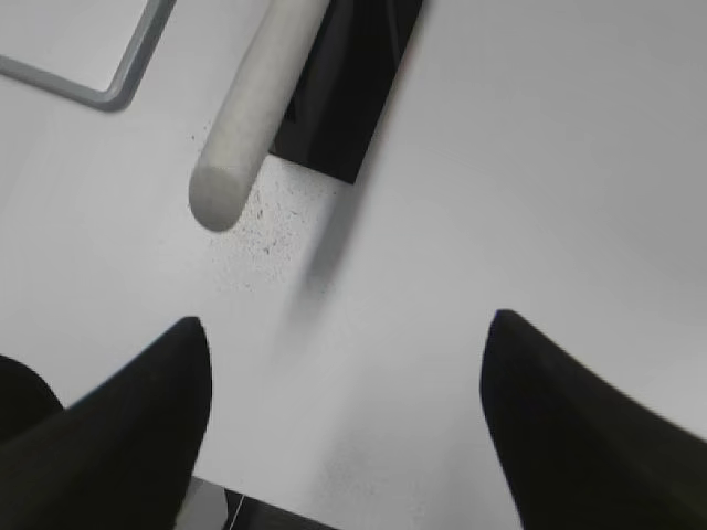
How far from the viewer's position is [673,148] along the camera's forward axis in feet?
1.118

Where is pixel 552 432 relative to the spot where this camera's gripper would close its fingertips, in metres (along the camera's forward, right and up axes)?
(-0.034, 0.032, -0.004)

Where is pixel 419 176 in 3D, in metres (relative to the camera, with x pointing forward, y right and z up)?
(0.328, 0.038, 0.042)

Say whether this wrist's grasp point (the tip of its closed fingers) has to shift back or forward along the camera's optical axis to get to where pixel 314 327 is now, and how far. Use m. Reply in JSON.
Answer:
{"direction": "forward", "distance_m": 0.193}

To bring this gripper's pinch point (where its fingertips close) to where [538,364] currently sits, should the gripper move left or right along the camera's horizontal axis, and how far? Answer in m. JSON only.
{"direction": "right", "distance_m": 0.033}

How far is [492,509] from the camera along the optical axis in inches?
12.20

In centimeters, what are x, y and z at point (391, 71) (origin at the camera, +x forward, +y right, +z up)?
(32.9, 2.2, 10.5)

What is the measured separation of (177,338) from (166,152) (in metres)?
0.240

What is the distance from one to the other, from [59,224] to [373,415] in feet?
0.687

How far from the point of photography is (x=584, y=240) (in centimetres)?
33.1

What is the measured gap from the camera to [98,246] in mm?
310

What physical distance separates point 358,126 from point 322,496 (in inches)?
8.37

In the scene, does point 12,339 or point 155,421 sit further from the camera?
point 12,339

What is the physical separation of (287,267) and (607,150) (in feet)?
0.686

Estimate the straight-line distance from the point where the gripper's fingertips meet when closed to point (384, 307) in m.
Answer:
0.198

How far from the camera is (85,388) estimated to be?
301 mm

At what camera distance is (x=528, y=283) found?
0.326 meters

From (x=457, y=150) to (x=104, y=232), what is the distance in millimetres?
213

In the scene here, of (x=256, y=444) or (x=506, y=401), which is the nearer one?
(x=506, y=401)

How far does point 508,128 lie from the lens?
13.18 inches

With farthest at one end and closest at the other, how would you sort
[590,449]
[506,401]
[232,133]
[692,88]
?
[692,88]
[232,133]
[506,401]
[590,449]

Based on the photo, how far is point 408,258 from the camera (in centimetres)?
32.2

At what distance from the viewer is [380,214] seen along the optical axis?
324 mm

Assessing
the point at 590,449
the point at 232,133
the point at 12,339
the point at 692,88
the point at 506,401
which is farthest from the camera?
the point at 692,88

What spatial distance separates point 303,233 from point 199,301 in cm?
7.1

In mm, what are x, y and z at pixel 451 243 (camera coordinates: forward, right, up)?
(325, 57, 1)

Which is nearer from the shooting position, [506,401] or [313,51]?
[506,401]
